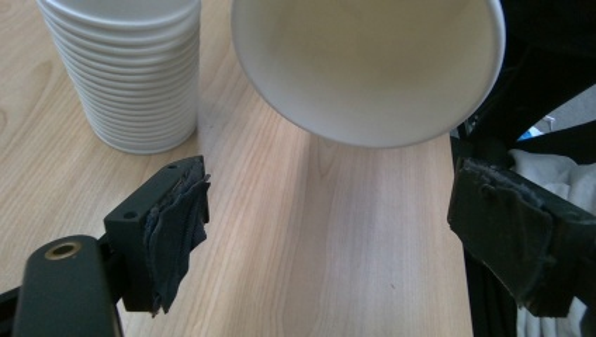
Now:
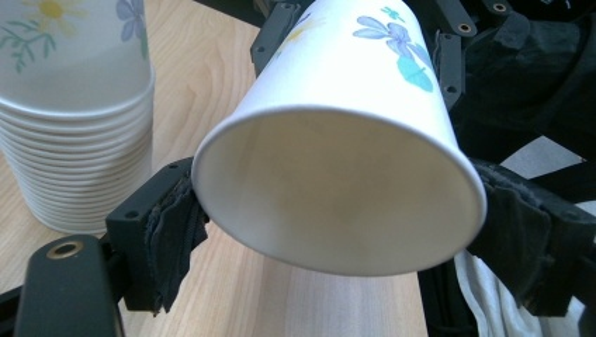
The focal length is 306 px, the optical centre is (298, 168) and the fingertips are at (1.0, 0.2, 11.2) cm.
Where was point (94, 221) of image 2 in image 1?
[151, 140]
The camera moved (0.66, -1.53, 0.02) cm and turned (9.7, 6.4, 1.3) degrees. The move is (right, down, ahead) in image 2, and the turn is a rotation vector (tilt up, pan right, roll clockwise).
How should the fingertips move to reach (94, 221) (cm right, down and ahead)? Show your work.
Match in image 1: (151, 140)
Lens distortion: small
With the camera's turn undone = (151, 140) rotated by (-9.7, -6.4, -1.3) degrees = (106, 196)
Parallax in y = 196 - 221 = -25 px
Pixels from centre = 196 - 168 = 28 px
Depth = (focal length * move down - pixels from centre * move ahead) / parallax = (306 * (-1.53) - 28 * 0.02) / (-25) = (-468.18 - 0.56) / (-25) = -468.74 / (-25) = 18.7 cm
Right of the camera = (x - centre x) * depth / focal length = (94 - 298) * 18.7 / 306 = -12.5 cm
Down from the camera = (y - centre y) * depth / focal length = (221 - 168) * 18.7 / 306 = 3.2 cm
Offset = (right, down, depth) - fingertips = (-12.5, 3.2, 18.7) - (1.0, 0.2, 11.2) = (-13.5, 3.0, 7.5) cm
If I closed now, would that point be between the fingertips? no
